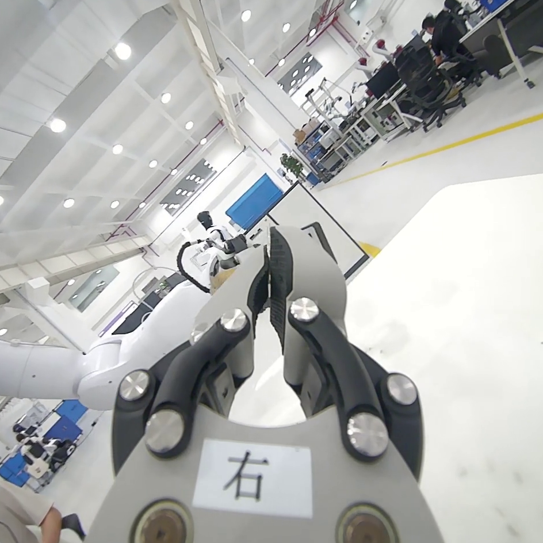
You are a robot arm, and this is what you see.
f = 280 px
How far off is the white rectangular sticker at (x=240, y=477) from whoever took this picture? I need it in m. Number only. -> 0.057
